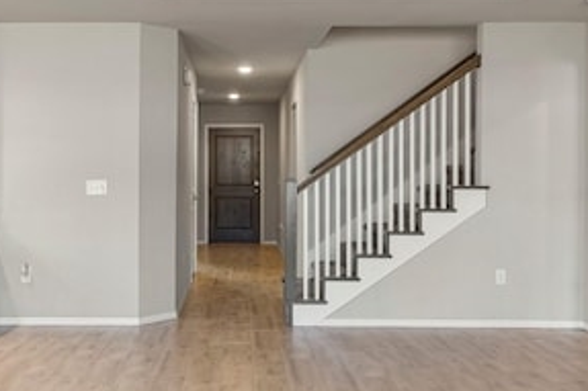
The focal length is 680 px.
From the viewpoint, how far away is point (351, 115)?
271 inches

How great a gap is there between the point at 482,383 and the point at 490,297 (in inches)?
66.8

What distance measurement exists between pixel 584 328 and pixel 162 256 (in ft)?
11.3

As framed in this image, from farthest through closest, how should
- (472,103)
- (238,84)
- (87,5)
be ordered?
(238,84)
(472,103)
(87,5)

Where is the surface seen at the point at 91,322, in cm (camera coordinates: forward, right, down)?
(543, -166, 103)

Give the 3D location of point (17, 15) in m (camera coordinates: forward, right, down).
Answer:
(5.08, -2.16, -1.40)

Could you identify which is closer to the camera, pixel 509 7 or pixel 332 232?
pixel 509 7

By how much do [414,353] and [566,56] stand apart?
2.77 metres

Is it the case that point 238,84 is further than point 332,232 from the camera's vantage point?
Yes

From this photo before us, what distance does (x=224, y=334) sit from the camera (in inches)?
206

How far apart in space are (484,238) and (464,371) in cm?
158

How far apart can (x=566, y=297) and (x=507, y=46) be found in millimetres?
2107

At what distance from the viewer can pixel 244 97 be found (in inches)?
430

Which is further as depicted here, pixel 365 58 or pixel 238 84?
pixel 238 84

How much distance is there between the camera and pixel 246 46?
6.46 m

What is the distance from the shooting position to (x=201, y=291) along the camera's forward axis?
7129 mm

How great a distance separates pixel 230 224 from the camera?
1199 centimetres

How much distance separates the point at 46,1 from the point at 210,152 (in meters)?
7.29

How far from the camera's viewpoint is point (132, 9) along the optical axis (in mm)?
4934

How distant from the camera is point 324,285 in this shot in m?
5.63

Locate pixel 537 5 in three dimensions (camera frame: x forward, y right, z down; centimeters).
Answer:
(509, 175, -139)

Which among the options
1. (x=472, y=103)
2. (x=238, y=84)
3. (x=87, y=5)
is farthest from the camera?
(x=238, y=84)

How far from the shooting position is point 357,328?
5574 millimetres
